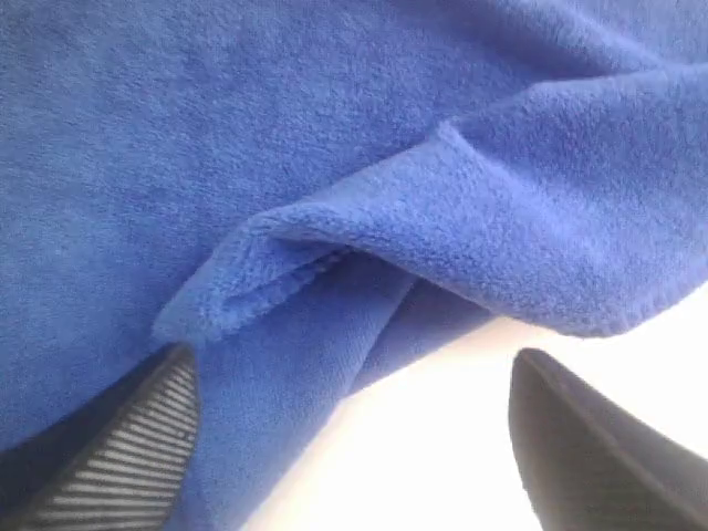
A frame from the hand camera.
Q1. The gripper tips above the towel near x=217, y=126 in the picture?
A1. no

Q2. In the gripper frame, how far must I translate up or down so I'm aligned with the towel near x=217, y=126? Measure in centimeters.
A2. up: 4.6 cm

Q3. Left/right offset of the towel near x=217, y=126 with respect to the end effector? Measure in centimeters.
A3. left: 4.0 cm

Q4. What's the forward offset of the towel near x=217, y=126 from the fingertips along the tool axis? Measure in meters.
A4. 0.069 m

